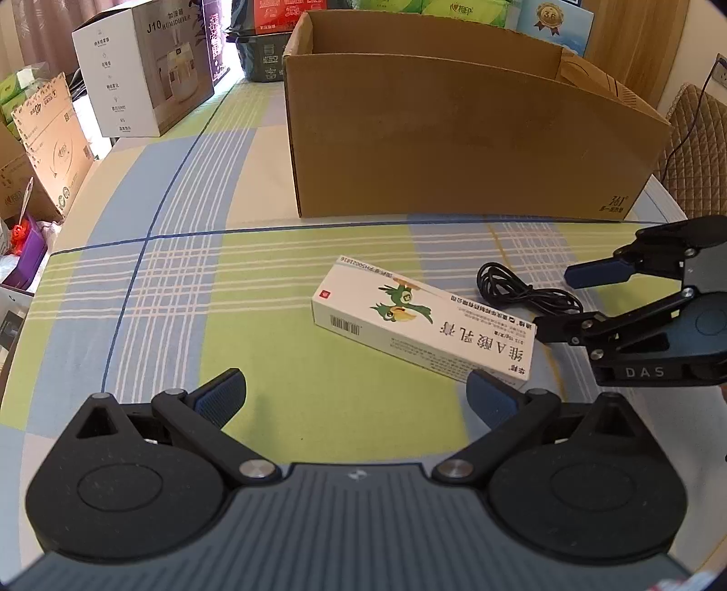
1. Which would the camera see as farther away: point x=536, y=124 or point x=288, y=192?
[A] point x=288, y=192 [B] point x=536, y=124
A
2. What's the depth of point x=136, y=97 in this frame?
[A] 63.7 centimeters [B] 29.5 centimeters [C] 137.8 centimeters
B
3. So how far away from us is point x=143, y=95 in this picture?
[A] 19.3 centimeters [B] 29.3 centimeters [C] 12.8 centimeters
B
